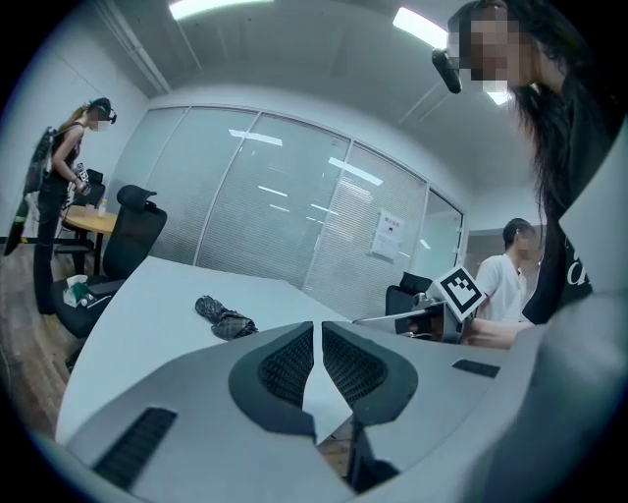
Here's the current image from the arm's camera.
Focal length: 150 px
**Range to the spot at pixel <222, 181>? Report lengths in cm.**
120.4

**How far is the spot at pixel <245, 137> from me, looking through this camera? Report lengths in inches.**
48.3

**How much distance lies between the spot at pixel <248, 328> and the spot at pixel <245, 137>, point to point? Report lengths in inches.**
67.5

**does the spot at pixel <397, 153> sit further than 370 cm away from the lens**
No

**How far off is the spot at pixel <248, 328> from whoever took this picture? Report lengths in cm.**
36.0

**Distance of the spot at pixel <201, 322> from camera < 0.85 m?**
Yes

